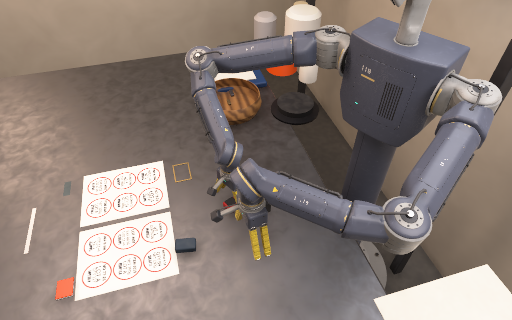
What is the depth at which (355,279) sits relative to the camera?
3.709 ft

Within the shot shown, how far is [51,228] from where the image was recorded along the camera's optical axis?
1271 millimetres

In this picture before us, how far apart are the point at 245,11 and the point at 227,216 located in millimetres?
2377

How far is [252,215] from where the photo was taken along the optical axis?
86.3cm

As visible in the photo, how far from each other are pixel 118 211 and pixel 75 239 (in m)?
0.17

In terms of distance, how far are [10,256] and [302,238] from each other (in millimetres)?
994

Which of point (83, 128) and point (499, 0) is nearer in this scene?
point (499, 0)

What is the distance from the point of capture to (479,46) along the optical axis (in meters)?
1.44

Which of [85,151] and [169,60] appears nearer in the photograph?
[85,151]

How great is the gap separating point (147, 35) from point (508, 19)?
2.60 meters

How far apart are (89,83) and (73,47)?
4.145 ft

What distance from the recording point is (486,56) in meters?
1.42

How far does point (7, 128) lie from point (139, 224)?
93.0cm

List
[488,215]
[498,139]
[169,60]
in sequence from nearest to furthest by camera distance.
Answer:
[498,139]
[488,215]
[169,60]

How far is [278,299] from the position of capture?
3.560 ft

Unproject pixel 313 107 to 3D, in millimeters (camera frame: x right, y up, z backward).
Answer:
(286, 261, -1757)

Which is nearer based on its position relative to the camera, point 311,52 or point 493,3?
point 311,52

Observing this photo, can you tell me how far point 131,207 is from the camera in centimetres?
133.3

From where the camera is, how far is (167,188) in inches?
55.24

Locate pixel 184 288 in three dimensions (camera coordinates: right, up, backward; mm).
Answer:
(-225, -404, -1111)

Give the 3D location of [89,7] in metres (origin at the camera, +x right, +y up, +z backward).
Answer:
(-1.301, 1.191, -2.758)

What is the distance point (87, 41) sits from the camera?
292.7 centimetres

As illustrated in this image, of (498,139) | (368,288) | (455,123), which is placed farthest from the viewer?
(498,139)
